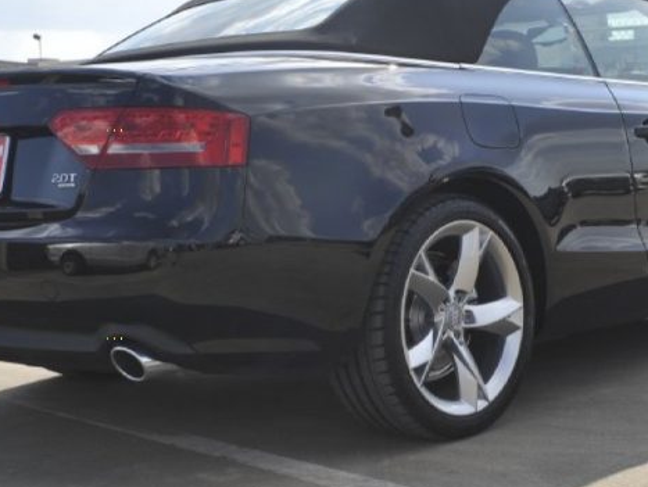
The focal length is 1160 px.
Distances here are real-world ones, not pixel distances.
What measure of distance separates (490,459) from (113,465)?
110 cm

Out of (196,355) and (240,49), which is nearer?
(196,355)

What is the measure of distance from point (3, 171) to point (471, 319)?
1413 mm

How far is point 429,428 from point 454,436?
120 mm

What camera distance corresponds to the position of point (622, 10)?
173 inches

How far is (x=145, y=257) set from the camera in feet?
9.44

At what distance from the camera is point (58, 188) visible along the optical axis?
302cm

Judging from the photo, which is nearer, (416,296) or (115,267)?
(115,267)

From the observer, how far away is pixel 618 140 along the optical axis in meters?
3.92

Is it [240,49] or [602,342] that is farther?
[602,342]

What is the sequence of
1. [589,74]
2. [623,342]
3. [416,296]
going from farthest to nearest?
[623,342]
[589,74]
[416,296]

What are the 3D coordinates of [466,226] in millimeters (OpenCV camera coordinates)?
(426, -50, 3437)

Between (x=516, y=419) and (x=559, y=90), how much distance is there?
1087 mm

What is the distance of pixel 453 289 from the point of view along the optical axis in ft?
11.3

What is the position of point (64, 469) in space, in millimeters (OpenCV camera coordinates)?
(-750, 655, 3384)

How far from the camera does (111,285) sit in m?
2.91

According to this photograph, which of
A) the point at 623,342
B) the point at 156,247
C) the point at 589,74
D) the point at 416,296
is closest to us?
the point at 156,247

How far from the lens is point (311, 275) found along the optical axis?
3.04 m

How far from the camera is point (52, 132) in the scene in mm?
3046

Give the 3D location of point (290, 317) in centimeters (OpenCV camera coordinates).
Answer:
(-9, 19, 303)

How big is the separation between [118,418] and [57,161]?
1.23m

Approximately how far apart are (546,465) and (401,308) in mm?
595

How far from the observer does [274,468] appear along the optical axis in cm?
328
